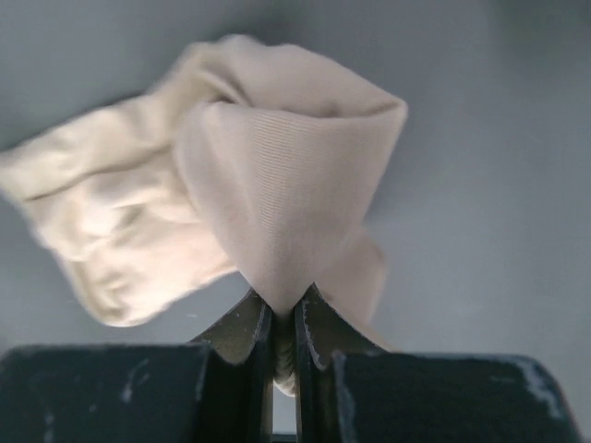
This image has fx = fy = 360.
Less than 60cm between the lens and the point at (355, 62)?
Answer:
Yes.
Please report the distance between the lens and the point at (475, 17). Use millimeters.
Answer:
219mm.
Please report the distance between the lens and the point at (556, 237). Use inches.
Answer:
10.7in.
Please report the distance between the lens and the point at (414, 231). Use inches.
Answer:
11.4in.
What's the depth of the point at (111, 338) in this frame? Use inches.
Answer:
16.7in.
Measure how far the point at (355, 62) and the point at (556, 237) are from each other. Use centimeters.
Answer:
19.9cm.
